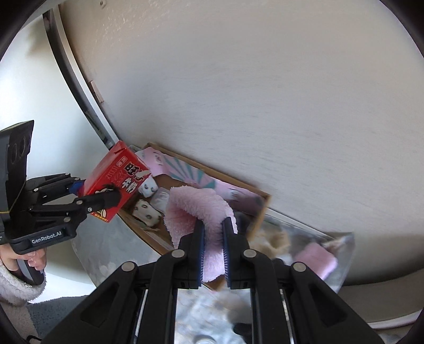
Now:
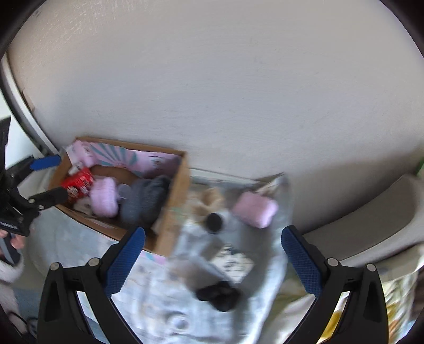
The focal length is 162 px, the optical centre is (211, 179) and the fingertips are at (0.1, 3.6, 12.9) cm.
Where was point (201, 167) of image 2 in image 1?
[278, 209]
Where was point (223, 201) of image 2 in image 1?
[289, 247]
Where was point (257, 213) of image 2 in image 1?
[317, 266]
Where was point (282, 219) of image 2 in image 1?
[337, 277]
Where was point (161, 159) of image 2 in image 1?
[241, 194]
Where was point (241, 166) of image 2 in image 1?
[315, 218]
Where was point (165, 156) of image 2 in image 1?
[246, 193]
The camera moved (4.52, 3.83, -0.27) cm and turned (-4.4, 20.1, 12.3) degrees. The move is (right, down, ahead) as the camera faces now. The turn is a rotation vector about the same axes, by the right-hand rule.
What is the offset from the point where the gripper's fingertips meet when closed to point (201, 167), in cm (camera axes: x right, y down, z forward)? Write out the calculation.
In image 1: (278, 209)
Lens distortion: too large to triangulate
Estimated depth ≈ 30.2 cm
Right of the camera ≈ -1.8 cm
Down from the camera ≈ -2.1 cm
Offset = (right, down, depth) − fingertips = (-1.8, -2.1, 30.2) − (0.1, 3.6, 12.9) = (-1.9, -5.7, 17.3) cm
Would the fingertips close on that exact spot? no
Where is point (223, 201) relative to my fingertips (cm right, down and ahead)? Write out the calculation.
In image 1: (289, 247)
Lens distortion: too large to triangulate
Estimated depth ≈ 30.6 cm
Right of the camera = (x − centre x) × depth ÷ focal length = (223 − 211) × 30.6 ÷ 162 = 2.3 cm
Down from the camera = (y − centre y) × depth ÷ focal length = (201 − 179) × 30.6 ÷ 162 = 4.2 cm
Offset = (right, down, depth) − fingertips = (2.3, 4.2, 30.6) − (0.1, 3.6, 12.9) = (2.2, 0.6, 17.7) cm
Would the fingertips close on that exact spot? no
